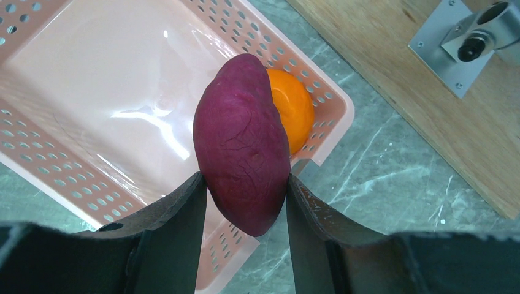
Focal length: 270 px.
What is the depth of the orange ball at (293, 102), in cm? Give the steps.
Actual size ≈ 6.6 cm
Edges: (283, 70), (306, 141)
Size in the image = sqrt((306 - 283)^2 + (141 - 70)^2) = 75 px
Distance = focal length * actual size / size in the image = 270 * 6.6 / 75 = 23.8 cm
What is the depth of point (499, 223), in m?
0.36
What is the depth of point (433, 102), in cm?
33.0
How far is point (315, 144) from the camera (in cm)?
23.5
